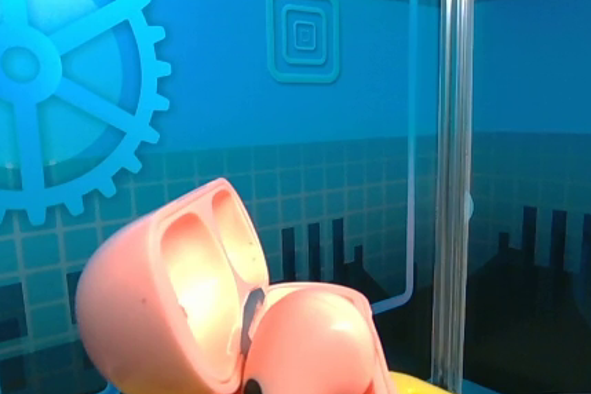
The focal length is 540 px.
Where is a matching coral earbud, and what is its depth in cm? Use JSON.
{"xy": [312, 358], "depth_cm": 6.9}
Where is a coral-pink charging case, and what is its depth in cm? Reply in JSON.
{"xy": [167, 285], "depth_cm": 5.0}
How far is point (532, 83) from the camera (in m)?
0.747
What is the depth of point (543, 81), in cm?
73.4
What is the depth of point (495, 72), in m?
0.789
